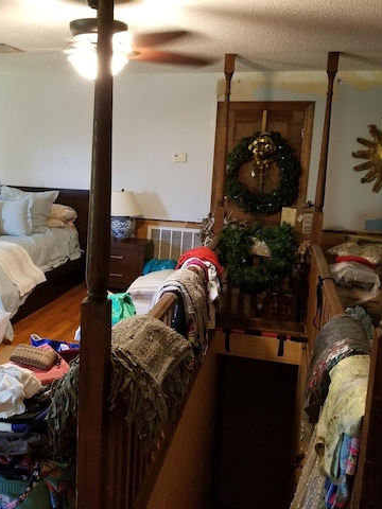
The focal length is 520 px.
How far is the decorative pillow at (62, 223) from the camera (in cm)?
568.0
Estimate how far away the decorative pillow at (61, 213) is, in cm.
575.8
